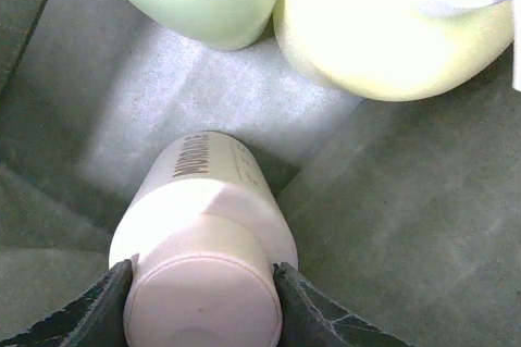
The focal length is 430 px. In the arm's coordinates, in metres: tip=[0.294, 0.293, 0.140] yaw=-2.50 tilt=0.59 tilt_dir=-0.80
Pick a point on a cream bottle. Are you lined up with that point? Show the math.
Cream bottle: pixel (194, 201)
Going straight down, the gripper lands at: (204, 276)
Gap right in the image ≈ -0.004 m
Gap up in the image ≈ 0.027 m
Image right, in the arm's axes = (cos(yaw), sin(yaw)) = (cos(-2.50), sin(-2.50)) = (-0.801, -0.598)
Image up, in the arm's axes = (-sin(yaw), cos(yaw)) = (0.598, -0.801)
Move = gap right × image right + gap up × image up = -0.004 × (-0.801, -0.598) + 0.027 × (0.598, -0.801) = (0.019, -0.019) m
Target = tip + move = (0.294, 0.293) + (0.019, -0.019) = (0.313, 0.274) m
Length of the move = √(0.019² + (-0.019)²) = 0.027 m
Lined up (within 0.02 m)? 0.027 ≥ 0.02, so no
